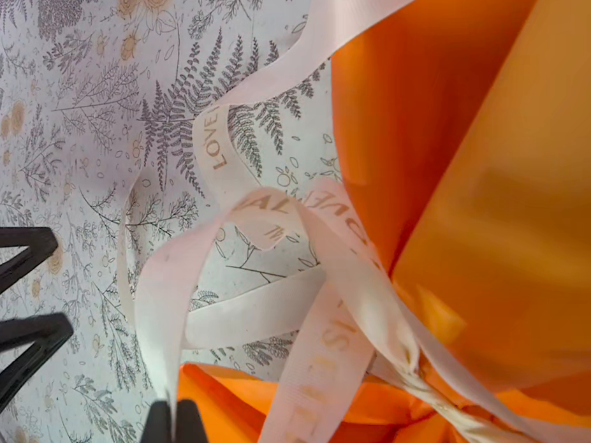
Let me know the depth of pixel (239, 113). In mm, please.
about 260 millimetres
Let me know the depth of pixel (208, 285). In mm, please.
about 273 millimetres
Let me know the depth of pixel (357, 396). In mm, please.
about 164 millimetres
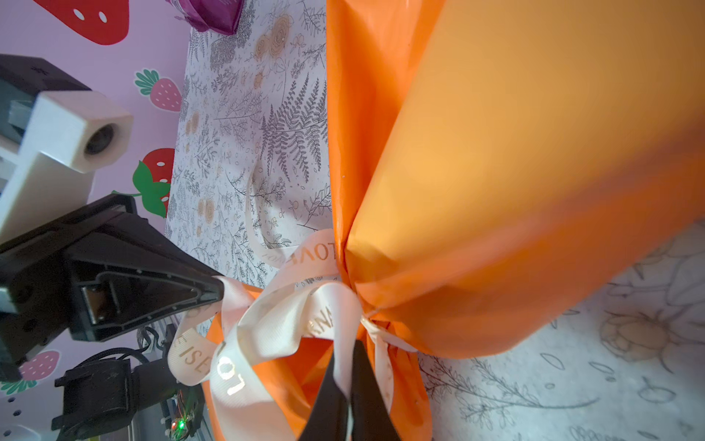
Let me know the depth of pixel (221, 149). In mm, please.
about 383 millimetres
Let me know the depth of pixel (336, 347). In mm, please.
about 82 millimetres
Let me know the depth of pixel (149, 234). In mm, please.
about 165 millimetres
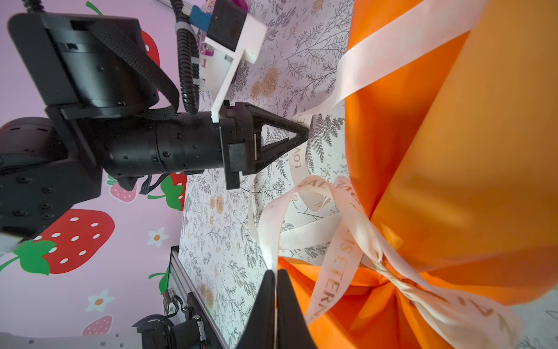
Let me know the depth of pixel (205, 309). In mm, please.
about 462 millimetres
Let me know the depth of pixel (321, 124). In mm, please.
about 246 millimetres
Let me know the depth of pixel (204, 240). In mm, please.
about 494 millimetres
